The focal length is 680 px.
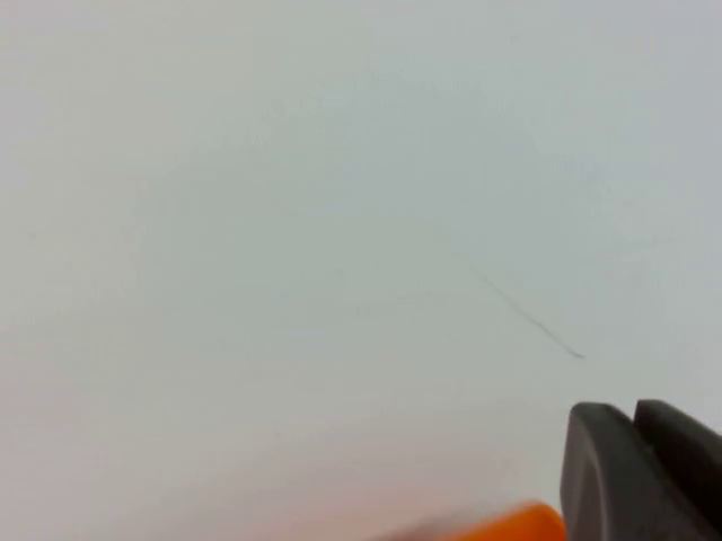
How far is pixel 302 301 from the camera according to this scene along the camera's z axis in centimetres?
35.4

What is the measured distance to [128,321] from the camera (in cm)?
32.5

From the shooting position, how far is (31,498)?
324mm

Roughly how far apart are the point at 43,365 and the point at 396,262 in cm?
18.3

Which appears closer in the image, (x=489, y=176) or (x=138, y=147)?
(x=138, y=147)

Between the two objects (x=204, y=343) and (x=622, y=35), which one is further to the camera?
(x=622, y=35)

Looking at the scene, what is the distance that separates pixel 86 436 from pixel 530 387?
0.275 metres

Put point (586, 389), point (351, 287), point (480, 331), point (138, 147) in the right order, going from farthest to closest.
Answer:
point (586, 389)
point (480, 331)
point (351, 287)
point (138, 147)

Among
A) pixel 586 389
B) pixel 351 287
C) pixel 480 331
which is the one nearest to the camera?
pixel 351 287

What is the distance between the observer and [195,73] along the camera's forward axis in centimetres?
30.7

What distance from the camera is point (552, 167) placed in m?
0.396

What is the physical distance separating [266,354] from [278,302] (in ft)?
0.092

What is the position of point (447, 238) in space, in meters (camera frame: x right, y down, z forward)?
(0.051, -0.025, 0.386)

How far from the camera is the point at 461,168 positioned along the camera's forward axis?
0.376 meters

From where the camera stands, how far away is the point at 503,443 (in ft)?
1.513

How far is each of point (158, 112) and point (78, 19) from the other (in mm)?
48

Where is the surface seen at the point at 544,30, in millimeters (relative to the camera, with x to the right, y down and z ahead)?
(100, -135, 368)

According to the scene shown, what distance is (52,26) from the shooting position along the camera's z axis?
0.948 ft

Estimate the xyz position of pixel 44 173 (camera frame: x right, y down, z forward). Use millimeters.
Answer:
(-137, -48, 301)

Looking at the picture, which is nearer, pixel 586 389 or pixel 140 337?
pixel 140 337

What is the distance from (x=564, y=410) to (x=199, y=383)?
26.3 cm

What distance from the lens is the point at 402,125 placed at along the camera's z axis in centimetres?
35.7

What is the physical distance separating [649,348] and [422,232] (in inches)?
8.66
